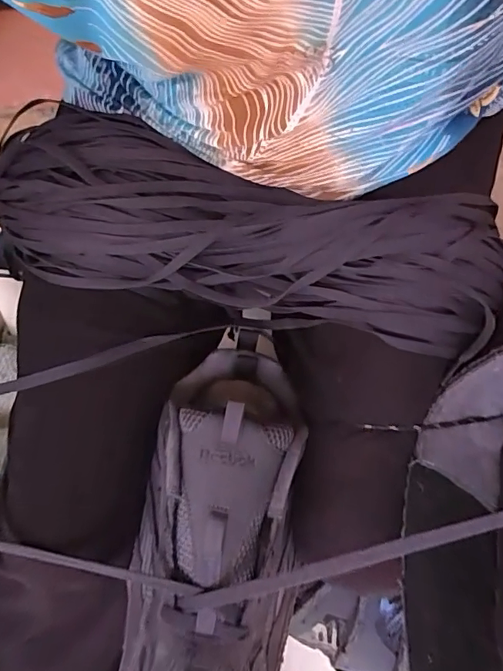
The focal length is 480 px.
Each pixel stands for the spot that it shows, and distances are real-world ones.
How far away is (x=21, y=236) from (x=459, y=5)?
0.299 metres

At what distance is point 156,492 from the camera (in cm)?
34.8

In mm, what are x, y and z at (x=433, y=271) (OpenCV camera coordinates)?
(115, -44, 304)

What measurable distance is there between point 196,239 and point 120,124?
9.5 centimetres

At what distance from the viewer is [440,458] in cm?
33.0

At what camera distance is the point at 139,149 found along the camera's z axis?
0.298m

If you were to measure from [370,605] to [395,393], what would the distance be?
0.647 ft

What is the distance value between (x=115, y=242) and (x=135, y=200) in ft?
0.102

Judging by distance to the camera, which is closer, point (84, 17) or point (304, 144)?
point (84, 17)

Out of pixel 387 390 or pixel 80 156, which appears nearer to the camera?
pixel 80 156

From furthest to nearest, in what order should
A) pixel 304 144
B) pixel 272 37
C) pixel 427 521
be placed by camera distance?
pixel 427 521 > pixel 304 144 > pixel 272 37

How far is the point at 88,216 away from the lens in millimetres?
308

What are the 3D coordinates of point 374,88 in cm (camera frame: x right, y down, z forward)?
(6.6, -13.2, 23.5)

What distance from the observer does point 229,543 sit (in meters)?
0.311

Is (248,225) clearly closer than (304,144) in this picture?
No

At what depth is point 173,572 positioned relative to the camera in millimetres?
322

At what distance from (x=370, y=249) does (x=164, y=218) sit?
0.136 meters

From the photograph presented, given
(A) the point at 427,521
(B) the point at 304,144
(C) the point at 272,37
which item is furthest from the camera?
(A) the point at 427,521

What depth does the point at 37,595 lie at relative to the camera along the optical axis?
35.9cm

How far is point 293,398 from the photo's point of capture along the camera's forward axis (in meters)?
0.382

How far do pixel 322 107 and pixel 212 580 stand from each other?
0.909 ft

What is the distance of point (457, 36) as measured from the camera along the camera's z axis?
0.198 metres

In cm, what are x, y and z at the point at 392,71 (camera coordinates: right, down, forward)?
(7.3, -13.6, 22.6)
